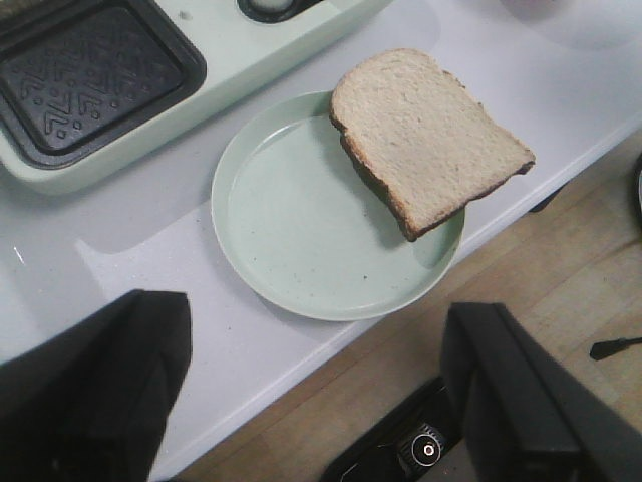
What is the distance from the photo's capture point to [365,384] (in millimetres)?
1074

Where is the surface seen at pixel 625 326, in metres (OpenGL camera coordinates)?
(0.703, -0.250, -1.149)

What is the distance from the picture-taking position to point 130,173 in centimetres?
38.0

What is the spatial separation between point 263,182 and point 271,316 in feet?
0.34

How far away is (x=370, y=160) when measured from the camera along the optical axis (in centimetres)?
35.2

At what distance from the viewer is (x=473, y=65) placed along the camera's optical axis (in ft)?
1.43

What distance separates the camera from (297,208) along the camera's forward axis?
0.37 meters

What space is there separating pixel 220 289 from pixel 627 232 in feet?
4.03

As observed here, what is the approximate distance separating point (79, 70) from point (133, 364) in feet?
1.05

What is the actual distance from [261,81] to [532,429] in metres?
0.35

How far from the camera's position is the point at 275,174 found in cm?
38.0

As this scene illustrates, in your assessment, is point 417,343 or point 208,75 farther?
point 417,343

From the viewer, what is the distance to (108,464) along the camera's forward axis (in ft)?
0.23

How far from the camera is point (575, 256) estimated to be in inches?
47.80

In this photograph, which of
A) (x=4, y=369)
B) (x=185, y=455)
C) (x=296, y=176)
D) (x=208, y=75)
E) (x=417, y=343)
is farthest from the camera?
(x=417, y=343)

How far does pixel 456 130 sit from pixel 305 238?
13.7cm

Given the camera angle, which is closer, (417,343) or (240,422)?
(240,422)

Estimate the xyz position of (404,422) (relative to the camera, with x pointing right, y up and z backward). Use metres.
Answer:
(0.167, -0.409, -0.996)

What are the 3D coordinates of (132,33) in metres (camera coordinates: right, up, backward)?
(-0.137, 0.134, -0.360)

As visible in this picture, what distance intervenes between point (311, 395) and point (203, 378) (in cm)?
78.7

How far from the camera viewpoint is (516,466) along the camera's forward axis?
0.07 m

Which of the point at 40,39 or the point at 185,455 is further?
the point at 40,39

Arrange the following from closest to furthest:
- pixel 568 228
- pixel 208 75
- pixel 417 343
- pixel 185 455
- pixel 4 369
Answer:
pixel 4 369 → pixel 185 455 → pixel 208 75 → pixel 417 343 → pixel 568 228
